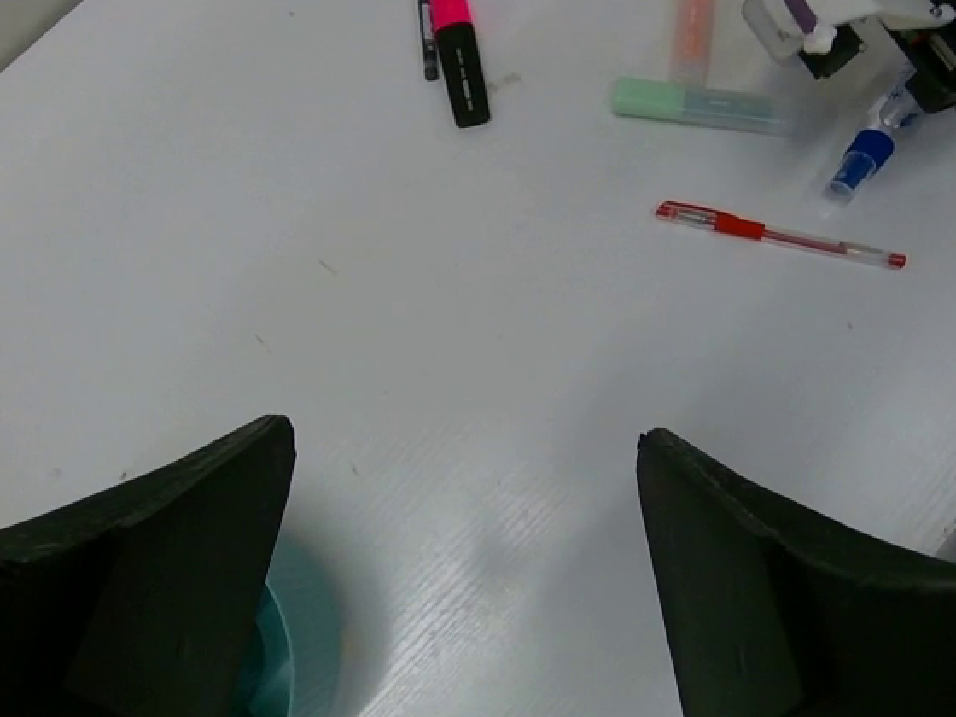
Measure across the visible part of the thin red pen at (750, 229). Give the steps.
Physical size ≈ 15.1 cm
Edges: (656, 207), (905, 266)
Apparent size = √((905 − 656)² + (266 − 207)²) = 256 px
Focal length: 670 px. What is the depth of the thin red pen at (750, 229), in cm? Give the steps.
Depth = focal length × physical size / apparent size = 670 × 15.1 / 256 = 39.5 cm
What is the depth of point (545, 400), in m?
0.402
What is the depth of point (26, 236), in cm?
46.9
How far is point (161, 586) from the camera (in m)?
0.092
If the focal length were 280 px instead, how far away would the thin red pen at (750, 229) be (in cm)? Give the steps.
Depth = focal length × physical size / apparent size = 280 × 15.1 / 256 = 16.5 cm
